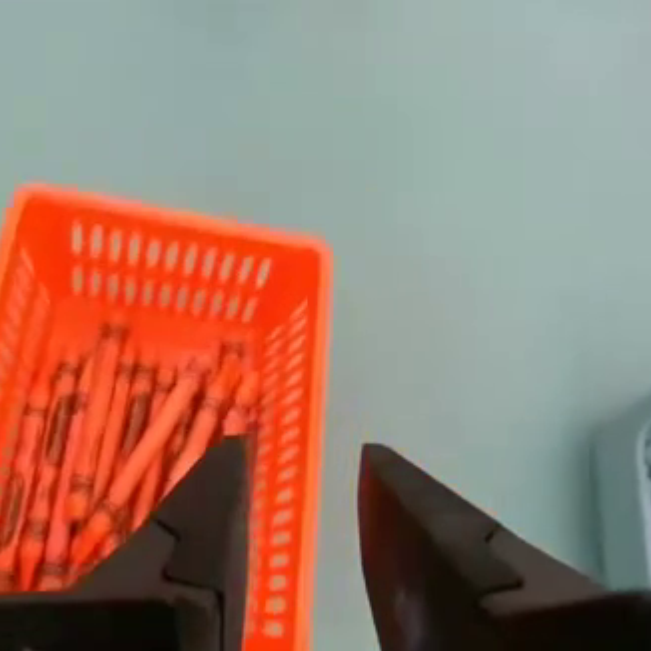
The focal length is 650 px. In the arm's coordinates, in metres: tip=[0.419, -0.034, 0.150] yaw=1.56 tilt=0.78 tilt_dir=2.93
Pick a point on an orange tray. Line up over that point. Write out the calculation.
Orange tray: pixel (208, 278)
Spot straight below the gripper: (199, 565)
Error right in the picture ≈ -0.004 m
Error up in the picture ≈ 0.104 m
Picture right, in the arm's axes = (cos(yaw), sin(yaw)) = (cos(1.56), sin(1.56)) = (0.011, 1.000)
Picture up, in the arm's axes = (-sin(yaw), cos(yaw)) = (-1.000, 0.011)
Move = error right × picture right + error up × picture up = -0.004 × (0.011, 1.000) + 0.104 × (-1.000, 0.011) = (-0.104, -0.003) m
Target = tip + move = (0.419, -0.034) + (-0.104, -0.003) = (0.315, -0.037) m
Length of the move = √((-0.104)² + (-0.003)²) = 0.104 m
Lined up before moving (within 0.02 m)? 0.104 ≥ 0.02, so no
